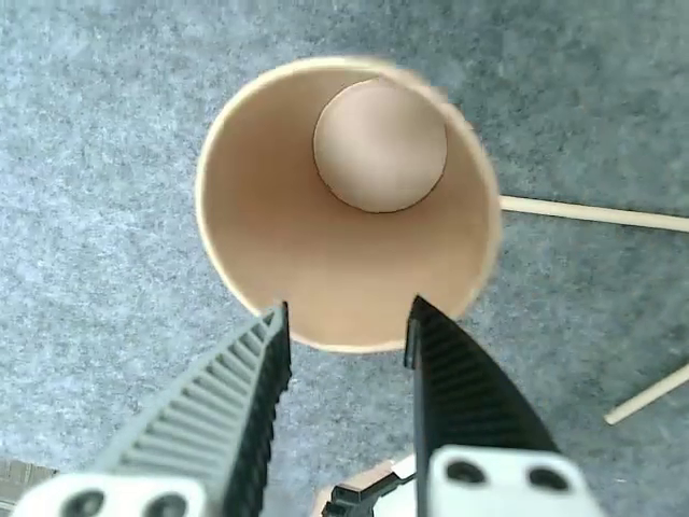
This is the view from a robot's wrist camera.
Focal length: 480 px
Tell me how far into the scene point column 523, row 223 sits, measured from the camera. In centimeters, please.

21.6 centimeters.

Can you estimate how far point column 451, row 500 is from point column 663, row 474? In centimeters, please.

26.1 centimeters.

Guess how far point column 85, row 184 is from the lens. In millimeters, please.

208 millimeters.

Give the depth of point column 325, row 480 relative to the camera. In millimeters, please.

263 millimeters.

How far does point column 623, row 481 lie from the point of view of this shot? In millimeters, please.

264 millimeters.

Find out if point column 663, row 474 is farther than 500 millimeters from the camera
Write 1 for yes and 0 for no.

0

